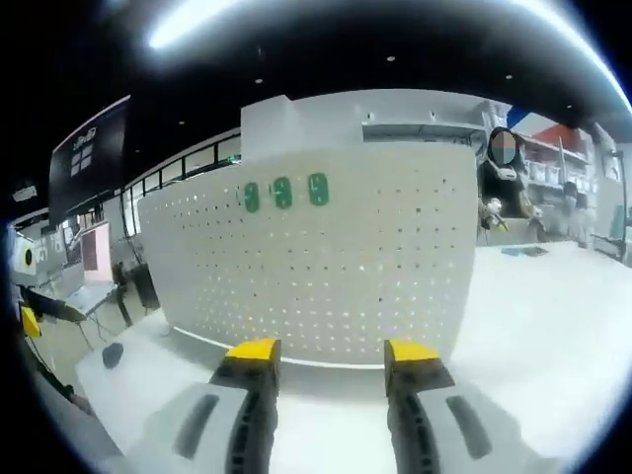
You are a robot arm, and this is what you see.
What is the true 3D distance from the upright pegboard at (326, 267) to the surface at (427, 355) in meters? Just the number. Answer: 0.221
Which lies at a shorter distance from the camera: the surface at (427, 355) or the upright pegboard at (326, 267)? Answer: surface at (427, 355)
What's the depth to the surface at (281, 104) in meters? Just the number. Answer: 2.444
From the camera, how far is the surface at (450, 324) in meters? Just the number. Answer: 0.280
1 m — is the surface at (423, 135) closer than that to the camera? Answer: nope
